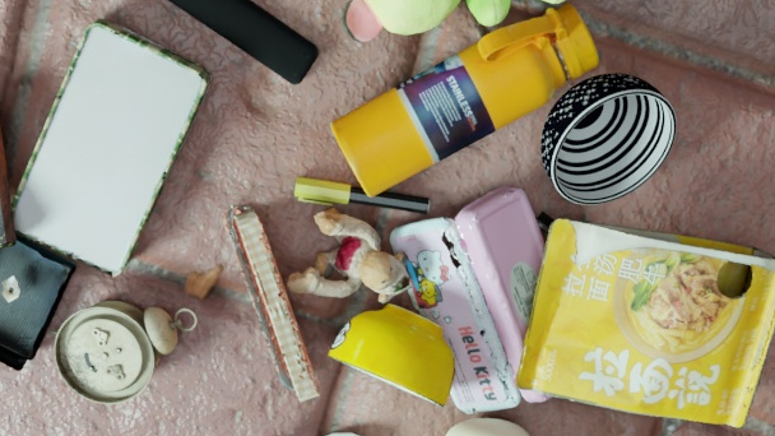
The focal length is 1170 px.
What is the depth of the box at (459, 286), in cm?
108.3
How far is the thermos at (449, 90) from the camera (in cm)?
101.4
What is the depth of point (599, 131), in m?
1.002
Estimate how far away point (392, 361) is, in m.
1.039
